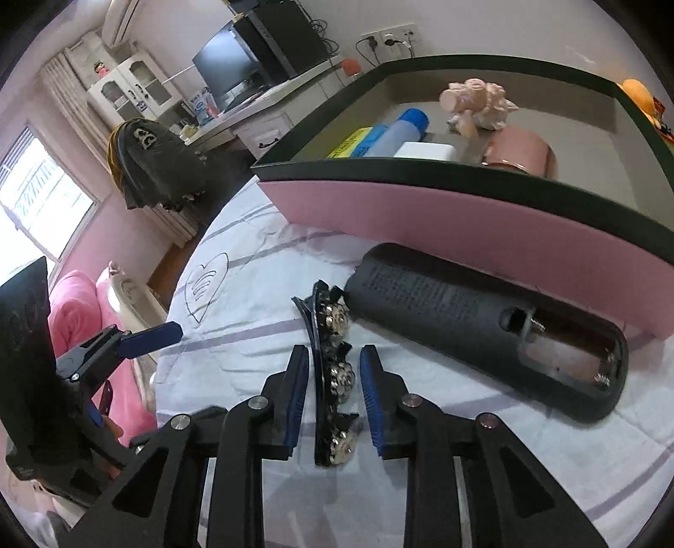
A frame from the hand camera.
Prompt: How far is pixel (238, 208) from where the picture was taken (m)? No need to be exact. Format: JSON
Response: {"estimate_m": 0.26}

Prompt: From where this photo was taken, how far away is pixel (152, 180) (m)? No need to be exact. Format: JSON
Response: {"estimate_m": 0.95}

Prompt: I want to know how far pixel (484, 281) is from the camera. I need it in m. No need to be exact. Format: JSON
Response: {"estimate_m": 0.10}

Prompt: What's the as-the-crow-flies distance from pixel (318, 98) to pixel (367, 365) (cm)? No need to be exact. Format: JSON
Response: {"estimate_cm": 105}

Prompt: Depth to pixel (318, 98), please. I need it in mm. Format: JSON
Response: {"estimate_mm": 809}

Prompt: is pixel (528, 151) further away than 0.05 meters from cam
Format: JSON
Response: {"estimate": true}

